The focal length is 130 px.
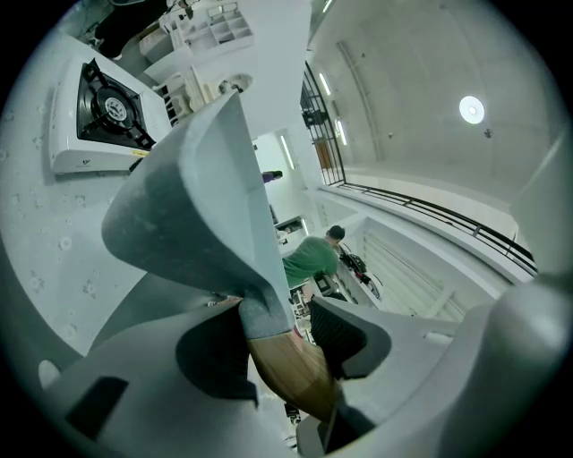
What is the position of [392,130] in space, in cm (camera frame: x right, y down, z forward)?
(322.6, -305.9, 286.4)

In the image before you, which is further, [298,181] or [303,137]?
[298,181]

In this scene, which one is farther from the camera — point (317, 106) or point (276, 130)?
point (317, 106)

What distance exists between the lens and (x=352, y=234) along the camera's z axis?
216.5cm

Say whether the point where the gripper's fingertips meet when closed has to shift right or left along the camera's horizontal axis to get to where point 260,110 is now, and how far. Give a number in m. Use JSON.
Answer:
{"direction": "left", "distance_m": 0.433}

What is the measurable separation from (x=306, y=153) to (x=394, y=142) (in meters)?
2.792

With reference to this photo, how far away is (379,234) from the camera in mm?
1947

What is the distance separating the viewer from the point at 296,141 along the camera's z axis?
11.279 feet

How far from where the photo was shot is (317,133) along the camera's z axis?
138.63 inches

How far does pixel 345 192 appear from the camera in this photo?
9.784 feet

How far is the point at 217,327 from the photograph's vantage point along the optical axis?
0.068 meters

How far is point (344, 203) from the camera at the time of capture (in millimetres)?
2725

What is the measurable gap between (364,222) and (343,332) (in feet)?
7.906

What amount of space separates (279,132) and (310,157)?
129.6 centimetres

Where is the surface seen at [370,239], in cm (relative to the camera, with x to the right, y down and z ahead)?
(167.5, 15.9, 242.2)

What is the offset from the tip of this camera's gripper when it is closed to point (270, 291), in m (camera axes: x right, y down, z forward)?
(-0.018, -0.012, -0.021)

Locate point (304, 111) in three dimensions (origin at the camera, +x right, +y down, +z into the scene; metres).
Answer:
(0.564, -3.506, 3.160)

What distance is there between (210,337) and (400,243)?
219.4cm

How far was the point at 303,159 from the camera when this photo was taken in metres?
3.752

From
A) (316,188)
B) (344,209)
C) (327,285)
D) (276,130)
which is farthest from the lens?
(316,188)

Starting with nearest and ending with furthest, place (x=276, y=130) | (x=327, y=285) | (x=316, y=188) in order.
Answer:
(x=327, y=285) < (x=276, y=130) < (x=316, y=188)

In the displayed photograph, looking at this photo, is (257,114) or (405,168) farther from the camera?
(405,168)

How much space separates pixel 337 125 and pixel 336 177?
2068mm

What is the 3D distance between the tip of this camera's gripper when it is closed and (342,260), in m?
1.672

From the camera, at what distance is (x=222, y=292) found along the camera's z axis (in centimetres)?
9.0

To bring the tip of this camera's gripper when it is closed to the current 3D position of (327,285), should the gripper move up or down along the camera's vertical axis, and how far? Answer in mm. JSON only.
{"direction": "down", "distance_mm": 631}

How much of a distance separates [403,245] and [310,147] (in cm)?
348.6
